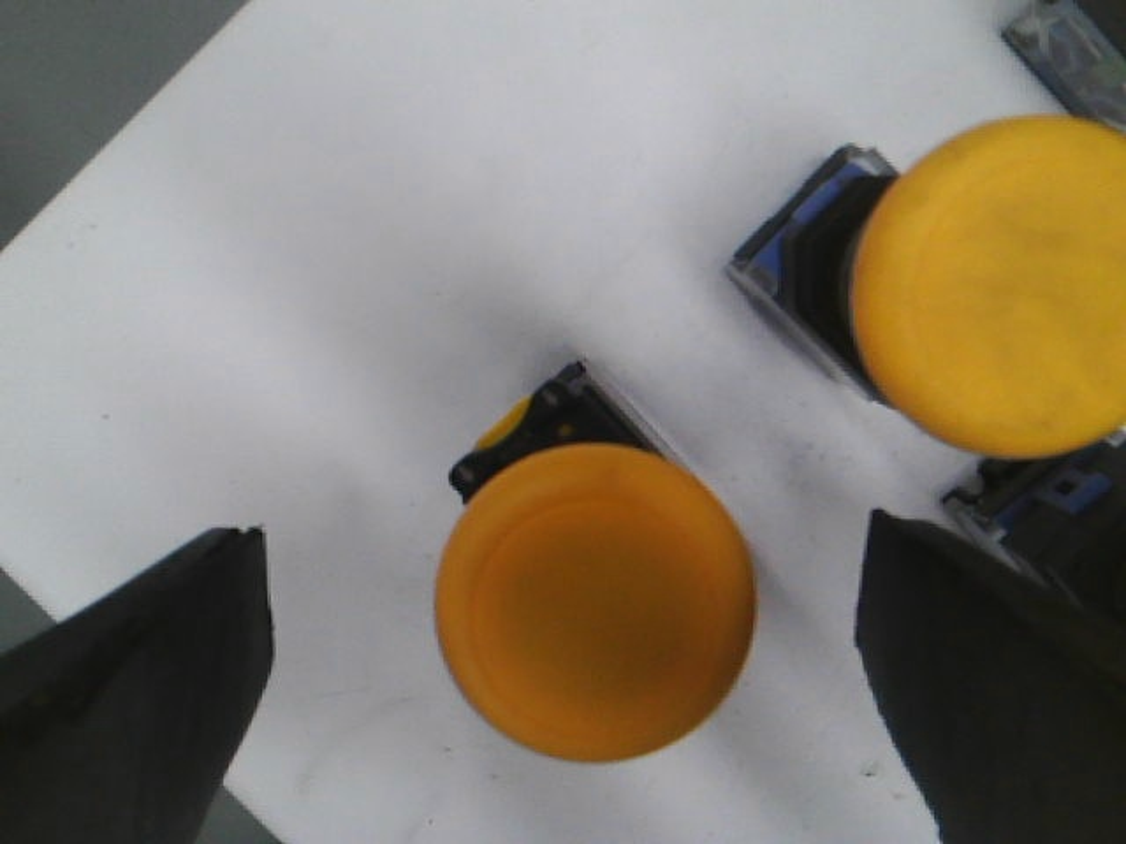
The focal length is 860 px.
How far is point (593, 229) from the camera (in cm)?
17.1
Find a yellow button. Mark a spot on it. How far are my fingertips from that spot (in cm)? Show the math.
Where the fingertips would meet: at (561, 632), depth: about 11.6 cm
Yellow button: at (595, 598), depth: about 10.1 cm
Forward = object depth - fingertip depth = 10.1 - 11.6 = -1.5 cm
Right of the fingertips: about 0.4 cm
Down from the fingertips: about -0.8 cm
Total distance = sqrt(forward^2 + right^2 + down^2) = sqrt((-1.5)^2 + 0.4^2 + (-0.8)^2) = 1.7 cm
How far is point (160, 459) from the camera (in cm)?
17.8
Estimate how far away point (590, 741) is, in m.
0.103
